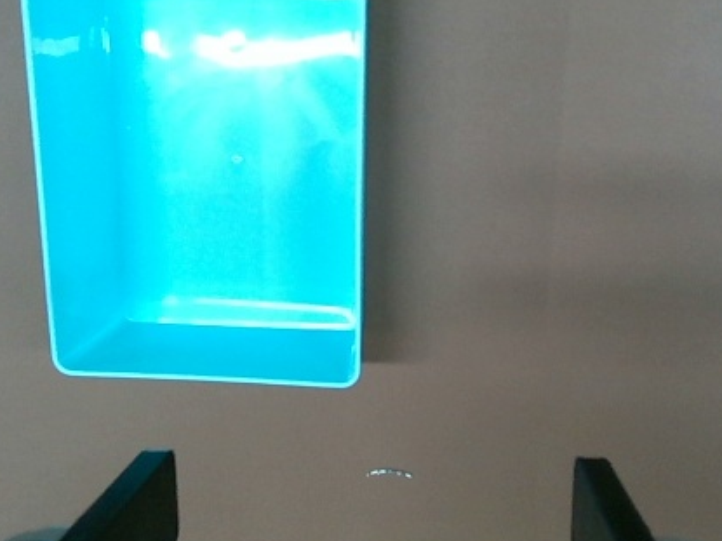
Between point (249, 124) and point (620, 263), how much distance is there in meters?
0.347

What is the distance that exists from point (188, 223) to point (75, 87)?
0.144 metres

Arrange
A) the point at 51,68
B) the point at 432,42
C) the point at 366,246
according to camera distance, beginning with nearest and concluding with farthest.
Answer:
1. the point at 51,68
2. the point at 432,42
3. the point at 366,246

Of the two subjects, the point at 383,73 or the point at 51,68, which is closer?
the point at 51,68

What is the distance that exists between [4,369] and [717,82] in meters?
0.697

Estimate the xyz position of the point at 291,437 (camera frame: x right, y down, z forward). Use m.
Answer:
(-0.065, 0.158, 0.656)

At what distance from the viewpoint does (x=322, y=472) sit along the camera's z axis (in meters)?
0.661

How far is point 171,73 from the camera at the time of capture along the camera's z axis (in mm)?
585

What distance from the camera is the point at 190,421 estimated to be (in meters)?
0.663

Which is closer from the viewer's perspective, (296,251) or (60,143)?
(60,143)

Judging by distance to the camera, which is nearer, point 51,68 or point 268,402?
point 51,68

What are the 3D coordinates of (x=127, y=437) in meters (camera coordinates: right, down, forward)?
(-0.223, 0.160, 0.675)

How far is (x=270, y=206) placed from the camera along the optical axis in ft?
1.982

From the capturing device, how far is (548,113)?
55.6 cm

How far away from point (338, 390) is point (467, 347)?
0.127m

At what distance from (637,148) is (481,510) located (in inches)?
14.54

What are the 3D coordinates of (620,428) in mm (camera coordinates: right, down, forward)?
(242, 148, 616)

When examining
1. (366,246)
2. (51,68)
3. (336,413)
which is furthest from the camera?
(336,413)

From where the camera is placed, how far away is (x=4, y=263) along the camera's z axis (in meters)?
0.645

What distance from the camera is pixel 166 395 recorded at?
0.659m

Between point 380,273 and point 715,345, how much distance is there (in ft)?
1.019

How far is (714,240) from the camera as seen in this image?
0.565m

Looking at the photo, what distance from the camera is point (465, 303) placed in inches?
23.79
